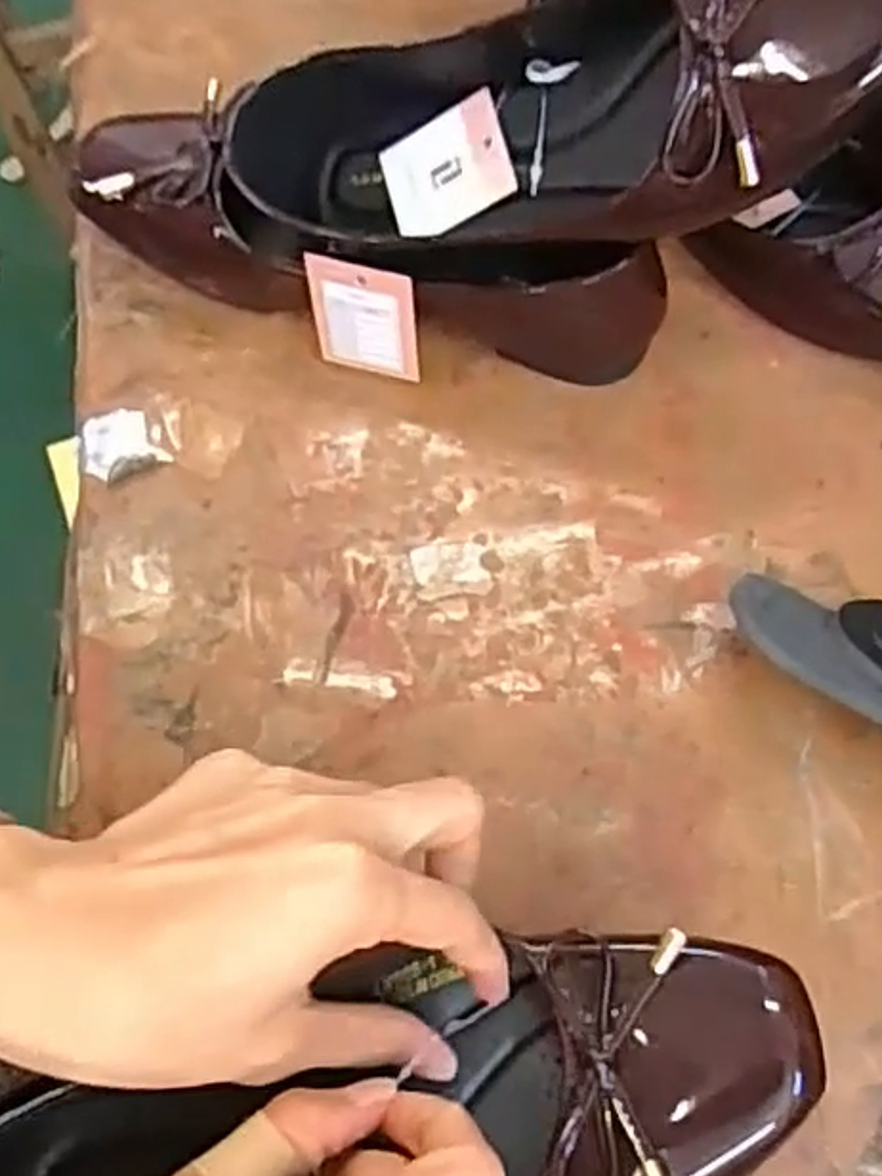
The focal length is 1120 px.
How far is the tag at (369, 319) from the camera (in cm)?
42.1
